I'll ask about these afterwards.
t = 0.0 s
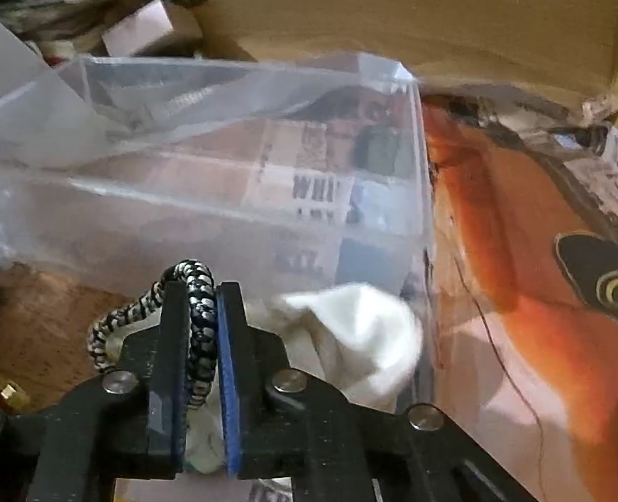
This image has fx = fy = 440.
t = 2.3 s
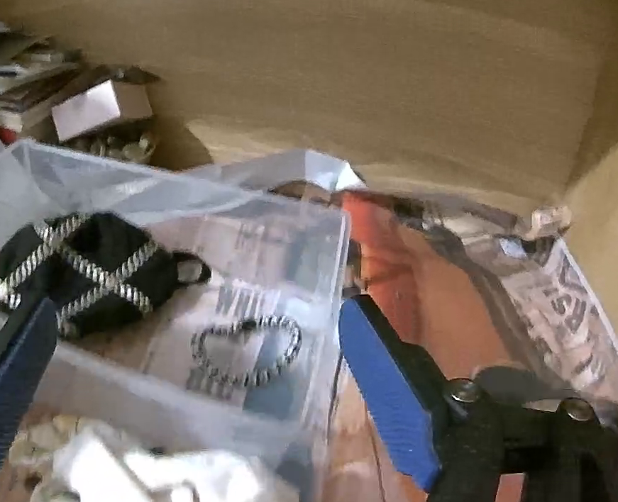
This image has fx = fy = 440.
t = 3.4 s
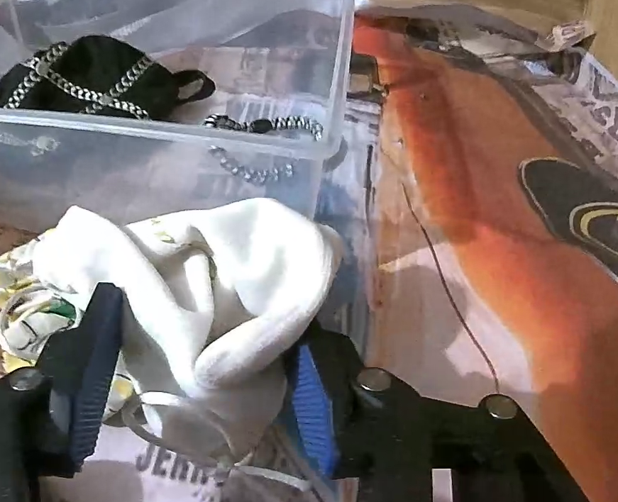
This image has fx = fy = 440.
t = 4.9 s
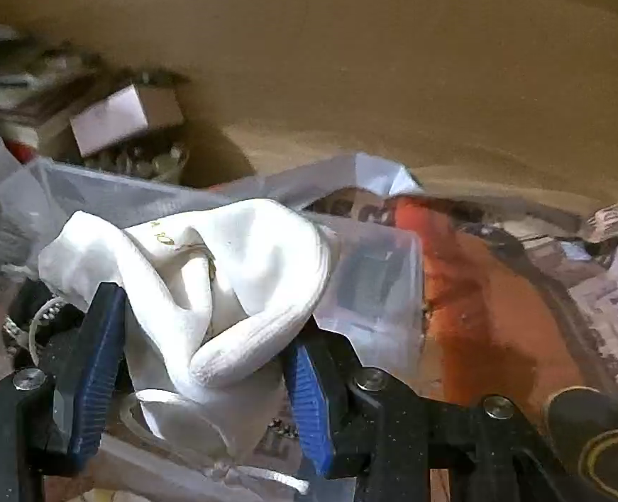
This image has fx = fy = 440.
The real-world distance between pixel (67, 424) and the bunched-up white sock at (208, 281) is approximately 0.053 meters.
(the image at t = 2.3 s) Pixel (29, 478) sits 0.156 meters from the camera.
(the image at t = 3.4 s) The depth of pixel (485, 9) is 0.339 meters.
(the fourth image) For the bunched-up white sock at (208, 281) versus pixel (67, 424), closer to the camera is pixel (67, 424).
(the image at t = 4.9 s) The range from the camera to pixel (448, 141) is 0.352 meters.
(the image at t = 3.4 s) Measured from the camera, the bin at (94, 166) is 0.138 meters away.
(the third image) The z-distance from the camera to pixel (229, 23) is 0.254 meters.
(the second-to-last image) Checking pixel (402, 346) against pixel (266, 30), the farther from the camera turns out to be pixel (266, 30).
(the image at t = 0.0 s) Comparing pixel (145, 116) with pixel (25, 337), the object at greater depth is pixel (145, 116).
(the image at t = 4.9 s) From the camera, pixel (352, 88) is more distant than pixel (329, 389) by 0.255 meters.
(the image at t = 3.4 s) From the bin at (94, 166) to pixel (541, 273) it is 0.190 meters.
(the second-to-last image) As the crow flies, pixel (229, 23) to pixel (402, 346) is 0.223 meters.
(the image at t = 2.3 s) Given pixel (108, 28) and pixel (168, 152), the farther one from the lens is pixel (168, 152).
